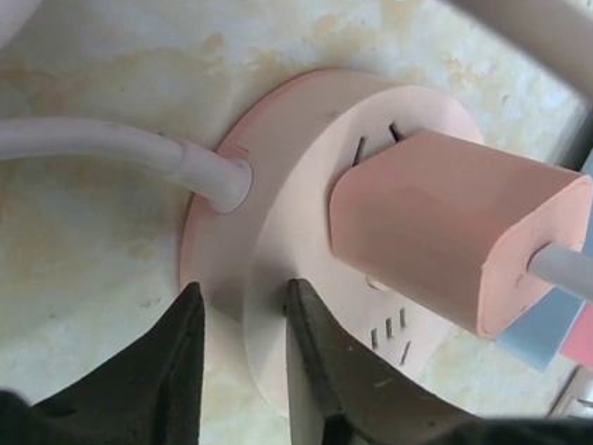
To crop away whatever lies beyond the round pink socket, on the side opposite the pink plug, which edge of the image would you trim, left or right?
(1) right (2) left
(2) left
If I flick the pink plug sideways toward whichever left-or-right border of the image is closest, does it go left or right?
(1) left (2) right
(2) right
